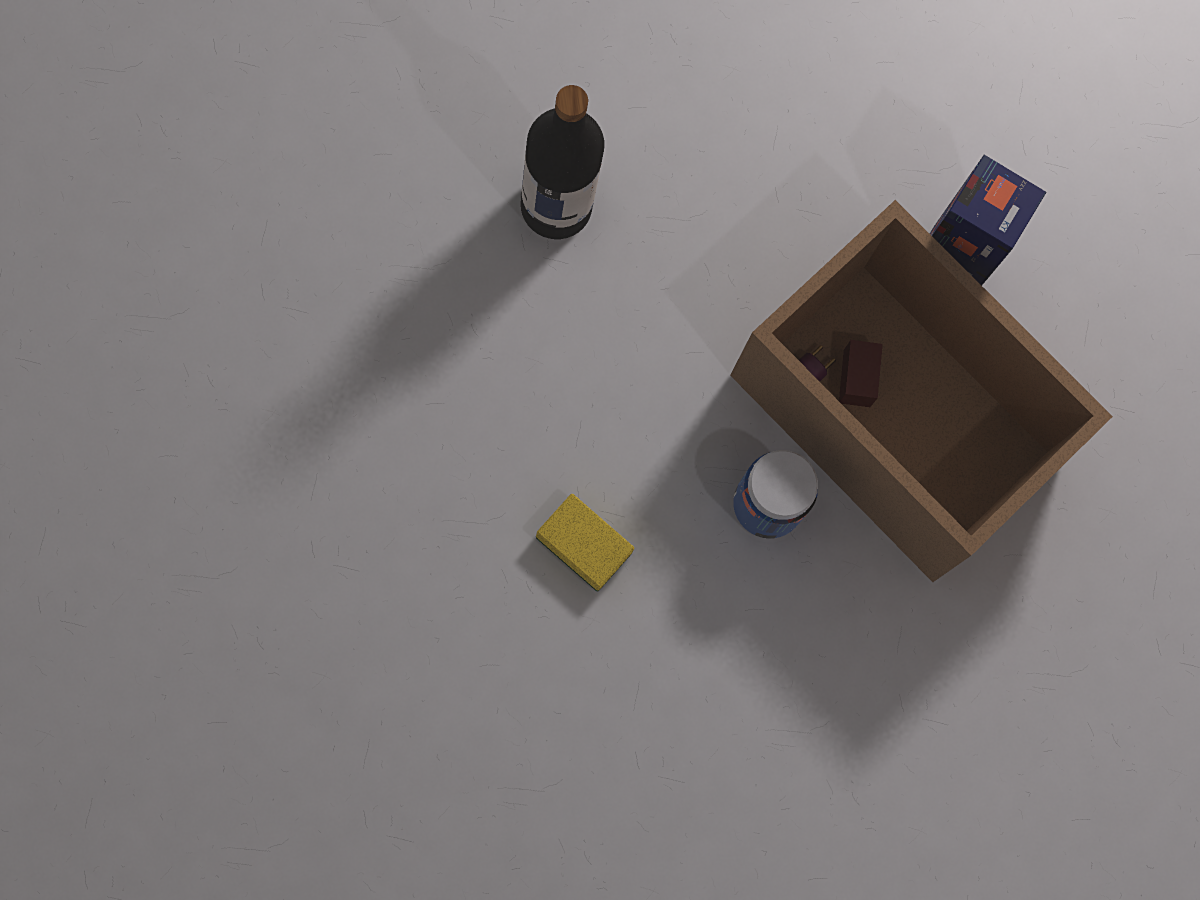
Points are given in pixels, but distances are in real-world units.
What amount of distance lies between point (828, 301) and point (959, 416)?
18.3cm

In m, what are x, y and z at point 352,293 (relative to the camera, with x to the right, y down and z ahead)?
(-0.258, -0.163, 2.262)

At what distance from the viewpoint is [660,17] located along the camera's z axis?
235.1 centimetres

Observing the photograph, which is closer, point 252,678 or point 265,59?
point 252,678

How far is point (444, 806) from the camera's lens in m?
2.158

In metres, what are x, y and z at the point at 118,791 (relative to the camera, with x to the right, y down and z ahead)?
(-0.474, 0.336, 2.139)

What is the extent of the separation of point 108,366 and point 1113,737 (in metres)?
1.096

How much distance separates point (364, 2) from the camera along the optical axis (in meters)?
2.332

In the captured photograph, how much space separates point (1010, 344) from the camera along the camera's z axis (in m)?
2.144

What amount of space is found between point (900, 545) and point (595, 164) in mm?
504

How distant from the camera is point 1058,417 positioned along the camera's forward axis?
218.3 cm

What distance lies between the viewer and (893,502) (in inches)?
84.47

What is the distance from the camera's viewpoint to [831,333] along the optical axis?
7.498 feet

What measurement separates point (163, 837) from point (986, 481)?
0.910 metres

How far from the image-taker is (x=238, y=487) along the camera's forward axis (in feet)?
7.255
